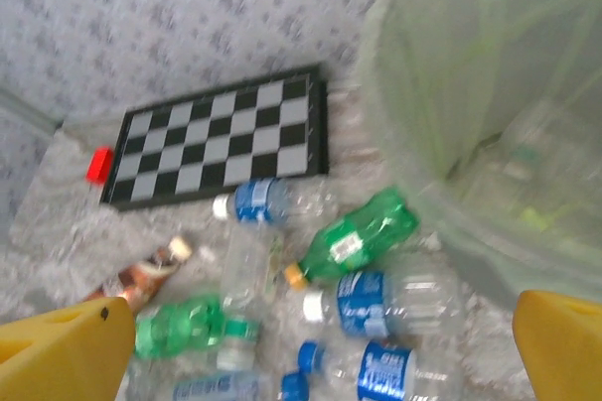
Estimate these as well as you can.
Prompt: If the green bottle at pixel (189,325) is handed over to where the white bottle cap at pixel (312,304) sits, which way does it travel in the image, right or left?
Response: right

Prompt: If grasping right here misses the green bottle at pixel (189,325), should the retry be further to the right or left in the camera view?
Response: left

